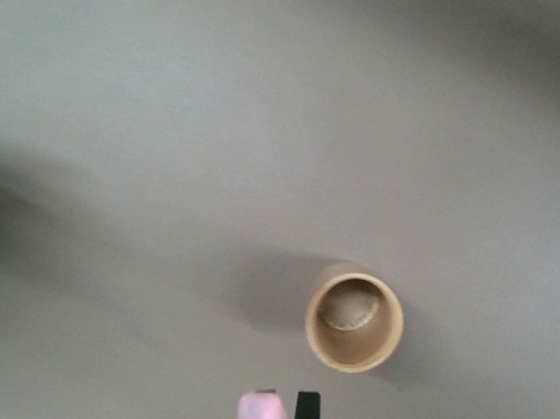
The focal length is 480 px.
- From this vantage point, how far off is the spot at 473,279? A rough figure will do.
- Roughly 50 centimeters.
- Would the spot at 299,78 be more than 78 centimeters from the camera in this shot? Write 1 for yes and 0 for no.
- 0
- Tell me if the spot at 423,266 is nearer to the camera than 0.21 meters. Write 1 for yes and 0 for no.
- 0
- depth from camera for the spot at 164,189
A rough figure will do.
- 53 centimeters from the camera.
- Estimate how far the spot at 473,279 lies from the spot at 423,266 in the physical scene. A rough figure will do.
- Approximately 6 centimeters.
